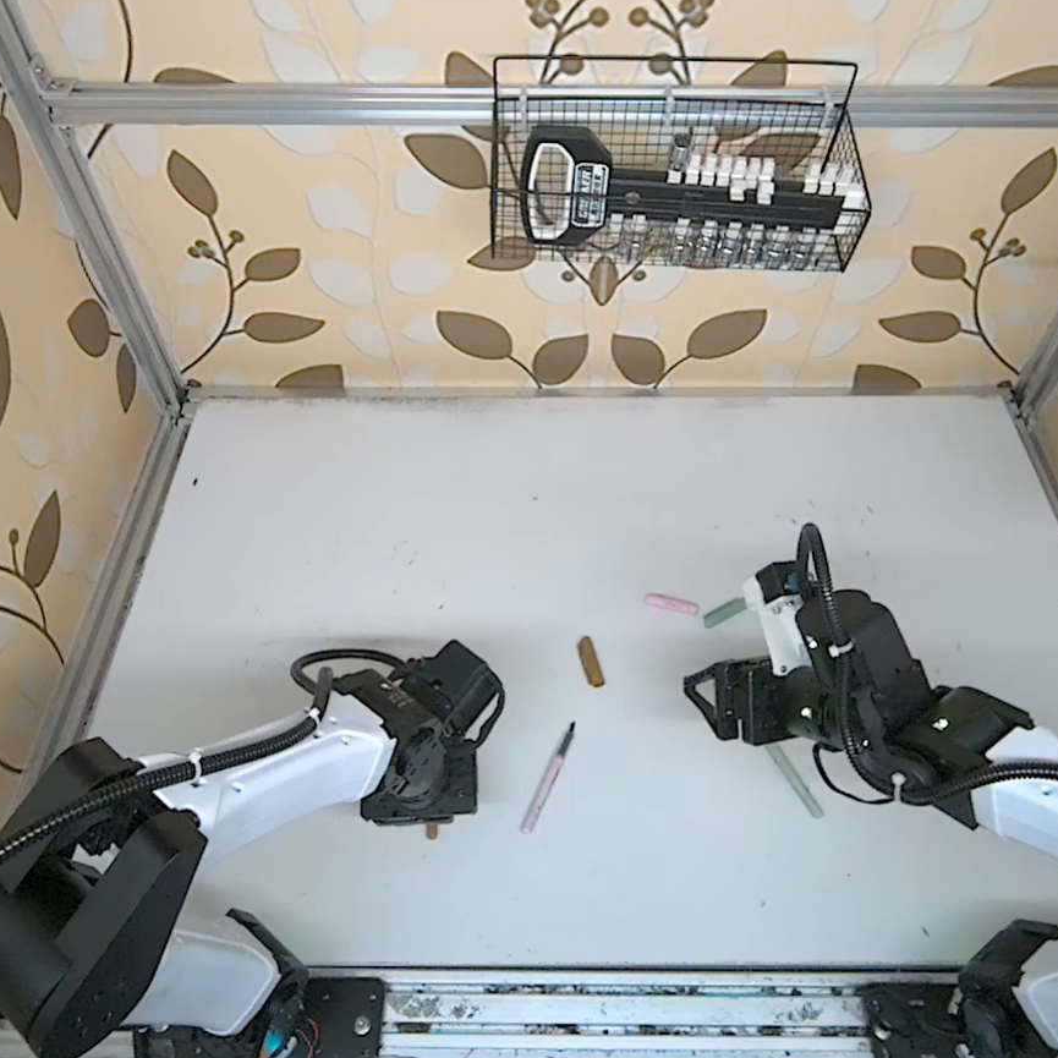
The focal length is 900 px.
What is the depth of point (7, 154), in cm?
92.5
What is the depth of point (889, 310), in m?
1.142
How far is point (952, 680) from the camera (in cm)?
95.6
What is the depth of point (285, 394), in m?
1.244
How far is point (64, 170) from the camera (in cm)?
98.0
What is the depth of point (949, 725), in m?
0.603
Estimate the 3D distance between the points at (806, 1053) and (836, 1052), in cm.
2.4
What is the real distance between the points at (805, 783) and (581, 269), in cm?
63.6
